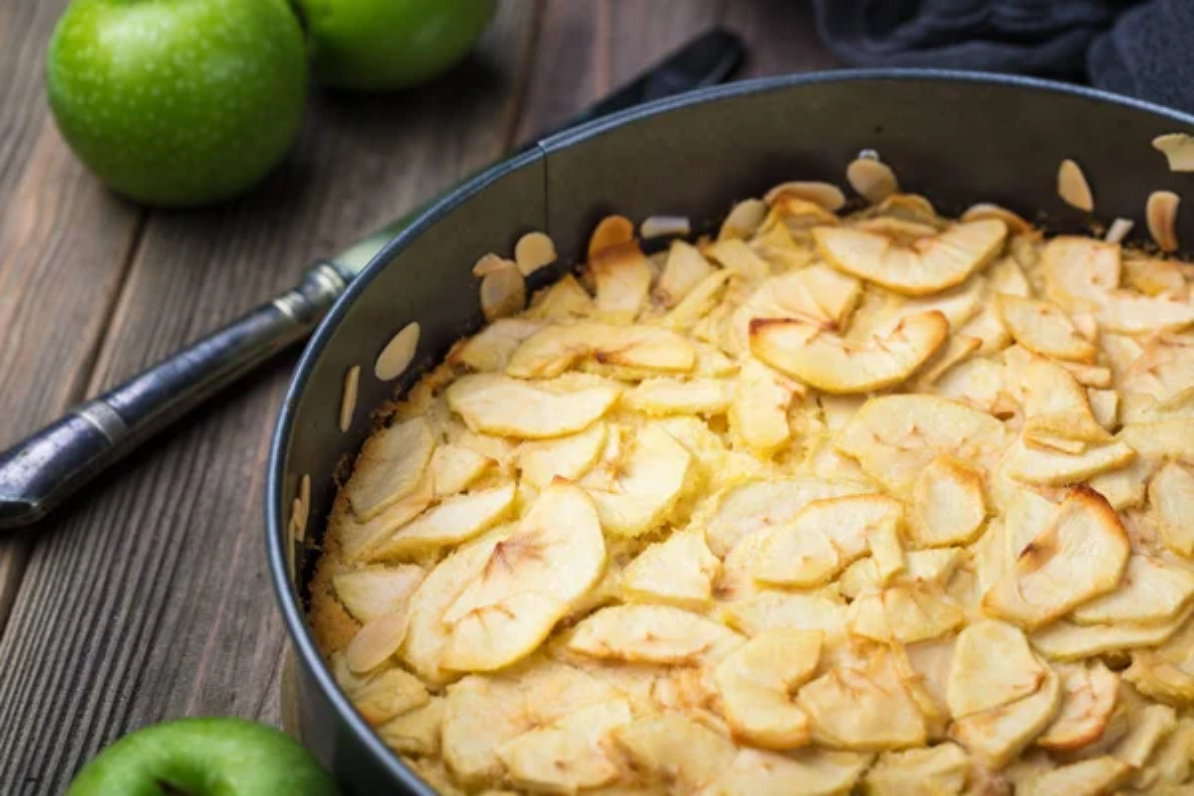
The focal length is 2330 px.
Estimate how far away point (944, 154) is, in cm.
65.7
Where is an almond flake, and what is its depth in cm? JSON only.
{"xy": [808, 194], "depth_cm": 66.3}
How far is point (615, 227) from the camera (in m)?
0.651
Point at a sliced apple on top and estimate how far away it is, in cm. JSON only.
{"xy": [844, 355], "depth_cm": 61.0}
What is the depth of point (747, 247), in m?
0.651
